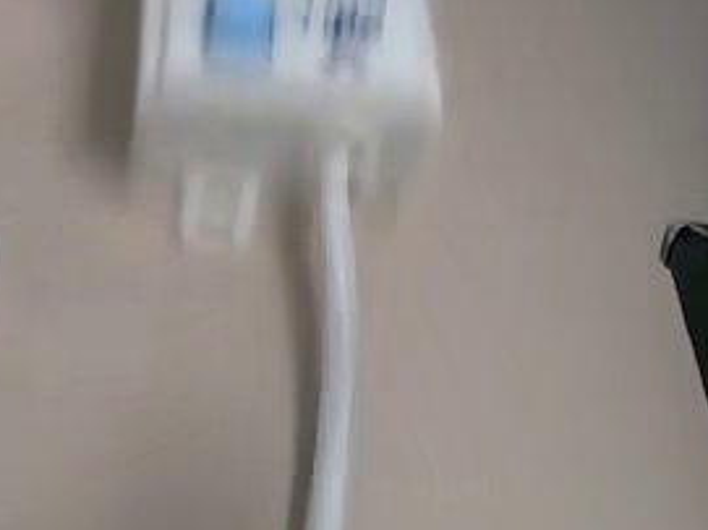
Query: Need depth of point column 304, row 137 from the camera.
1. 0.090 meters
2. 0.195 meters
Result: 2
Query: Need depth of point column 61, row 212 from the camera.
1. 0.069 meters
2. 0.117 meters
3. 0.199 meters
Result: 3
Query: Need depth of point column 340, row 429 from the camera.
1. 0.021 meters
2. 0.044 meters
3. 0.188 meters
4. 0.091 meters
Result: 3
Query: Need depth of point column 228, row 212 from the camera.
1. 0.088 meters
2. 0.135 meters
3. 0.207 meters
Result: 3
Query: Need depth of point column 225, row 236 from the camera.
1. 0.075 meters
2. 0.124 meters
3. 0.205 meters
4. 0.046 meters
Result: 3
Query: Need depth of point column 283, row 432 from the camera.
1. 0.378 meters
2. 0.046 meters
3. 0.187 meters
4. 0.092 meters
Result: 3
